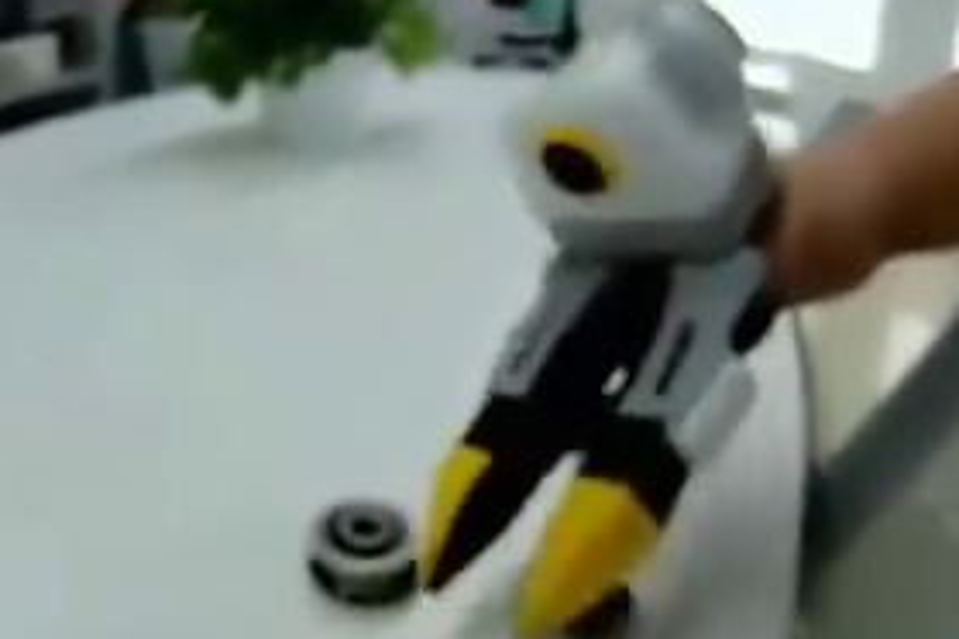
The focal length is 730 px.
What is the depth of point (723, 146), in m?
0.193
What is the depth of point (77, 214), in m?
0.652
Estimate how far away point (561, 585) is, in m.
0.193
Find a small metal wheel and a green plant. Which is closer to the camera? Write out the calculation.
Small metal wheel: at (362, 565), depth ≈ 25.6 cm
Green plant: at (287, 1), depth ≈ 73.4 cm
Depths: 25.6 < 73.4
Closer: small metal wheel
